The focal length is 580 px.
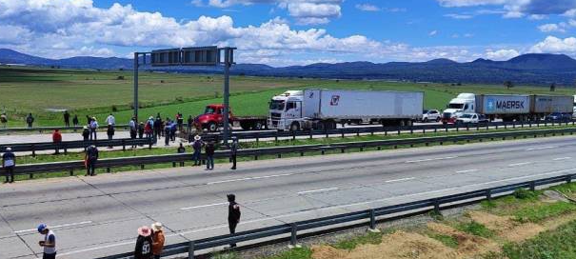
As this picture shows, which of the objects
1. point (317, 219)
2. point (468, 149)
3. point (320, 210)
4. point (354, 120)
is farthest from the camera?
point (354, 120)

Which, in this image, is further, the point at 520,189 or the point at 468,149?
the point at 468,149

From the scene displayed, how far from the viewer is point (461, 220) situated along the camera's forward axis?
20.3 m

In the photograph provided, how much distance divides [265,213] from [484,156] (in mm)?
22397

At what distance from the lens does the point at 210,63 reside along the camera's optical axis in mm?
38918

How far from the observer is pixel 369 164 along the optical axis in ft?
107

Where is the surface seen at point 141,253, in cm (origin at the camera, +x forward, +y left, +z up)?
(1268, 324, -274)

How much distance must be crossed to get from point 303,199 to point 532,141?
3431cm

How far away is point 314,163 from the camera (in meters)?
32.3

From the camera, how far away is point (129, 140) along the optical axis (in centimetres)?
3417

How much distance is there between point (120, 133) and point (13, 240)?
29.9 meters

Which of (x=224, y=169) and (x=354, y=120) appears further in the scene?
(x=354, y=120)

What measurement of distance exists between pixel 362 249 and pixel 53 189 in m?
13.0

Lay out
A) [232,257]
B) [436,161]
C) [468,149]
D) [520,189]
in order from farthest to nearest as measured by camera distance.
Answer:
1. [468,149]
2. [436,161]
3. [520,189]
4. [232,257]

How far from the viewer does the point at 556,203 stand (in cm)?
2434

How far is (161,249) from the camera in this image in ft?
43.3

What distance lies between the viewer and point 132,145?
115ft

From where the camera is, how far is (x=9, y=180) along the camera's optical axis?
77.4ft

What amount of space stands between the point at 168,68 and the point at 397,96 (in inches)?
925

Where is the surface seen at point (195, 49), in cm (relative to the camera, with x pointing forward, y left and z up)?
(4083, 653, 562)

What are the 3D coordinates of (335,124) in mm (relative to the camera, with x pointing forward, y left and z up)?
(52114, -4226, 466)

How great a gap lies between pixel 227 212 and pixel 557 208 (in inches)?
524
